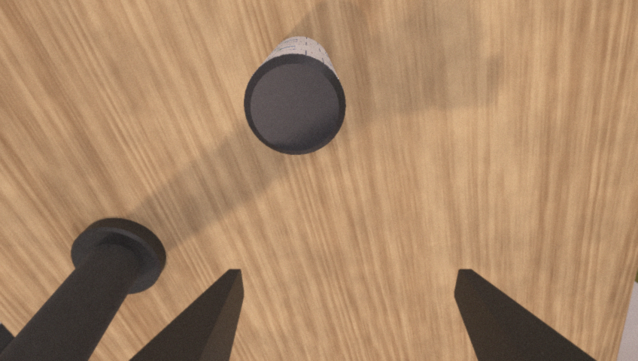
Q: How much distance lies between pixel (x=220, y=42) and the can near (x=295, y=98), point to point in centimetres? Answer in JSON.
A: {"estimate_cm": 15.0}
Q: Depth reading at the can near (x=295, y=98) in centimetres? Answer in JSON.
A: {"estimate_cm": 17.1}
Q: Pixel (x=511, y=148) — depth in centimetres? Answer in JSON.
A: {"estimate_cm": 33.3}
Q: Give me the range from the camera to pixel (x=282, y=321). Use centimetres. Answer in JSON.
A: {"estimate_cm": 42.9}
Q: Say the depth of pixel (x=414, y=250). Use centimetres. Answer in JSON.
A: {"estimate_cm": 38.5}
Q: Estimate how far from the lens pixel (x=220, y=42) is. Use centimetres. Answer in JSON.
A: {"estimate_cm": 28.2}
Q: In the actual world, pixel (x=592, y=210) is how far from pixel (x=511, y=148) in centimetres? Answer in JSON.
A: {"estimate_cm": 13.0}
